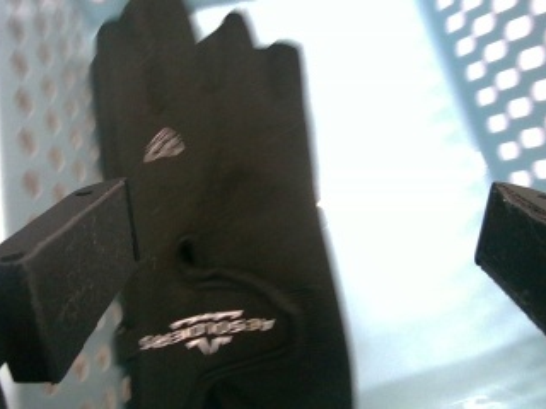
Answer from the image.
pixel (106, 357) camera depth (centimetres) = 13.4
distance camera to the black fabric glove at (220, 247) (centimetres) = 14.5
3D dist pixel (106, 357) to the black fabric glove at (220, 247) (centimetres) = 5.6
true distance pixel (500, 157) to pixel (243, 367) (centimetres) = 15.3
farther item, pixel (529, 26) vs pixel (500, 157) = pixel (500, 157)
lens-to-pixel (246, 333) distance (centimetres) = 14.0
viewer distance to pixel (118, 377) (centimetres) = 13.8
